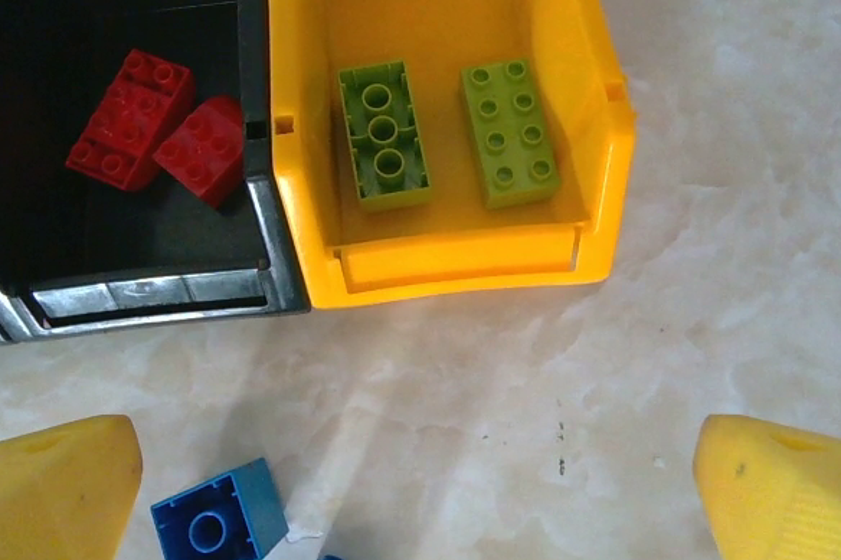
- To back the gripper away from the blue plastic brick at (221, 526) along the image's horizontal axis, should it move left or right?
- Right.
- Which side of the image should the red studded plastic brick at (147, 101) move toward to become horizontally centred?
- Right.
- As the frame is displayed, does the blue plastic brick at (221, 526) sit down or up from the red studded plastic brick at (147, 101)?
- Down.
- Along the gripper's pointing axis, does a displacement of 80 mm leave the fingertips short of the plane level with the red studded plastic brick at (147, 101)? Answer yes or no.
- Yes.
- So if the arm pushes the gripper 40 mm forward, do the fingertips end up past the blue plastic brick at (221, 526) or not? Answer yes or no.
- No.
